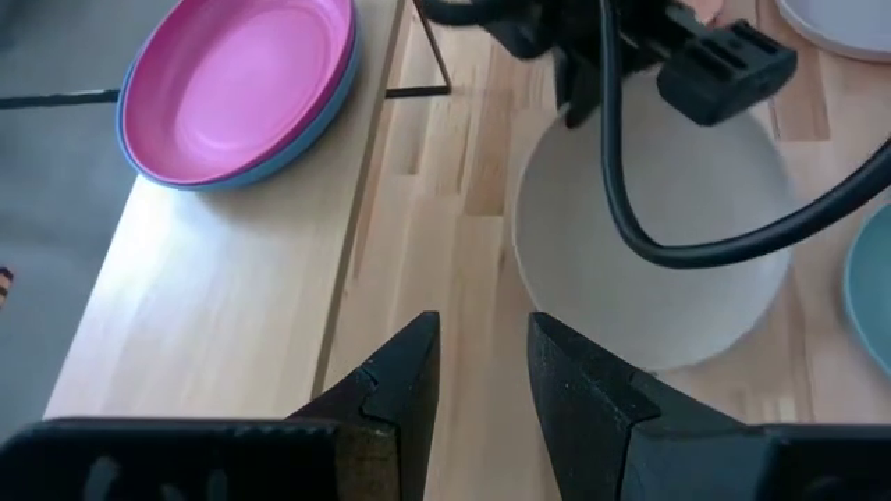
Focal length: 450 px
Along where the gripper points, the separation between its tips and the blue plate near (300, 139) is 197 millimetres.
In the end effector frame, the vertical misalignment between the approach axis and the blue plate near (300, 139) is 26 millimetres up.
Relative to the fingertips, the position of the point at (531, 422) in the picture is lower.
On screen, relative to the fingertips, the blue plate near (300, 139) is higher.
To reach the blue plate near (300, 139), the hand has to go left.
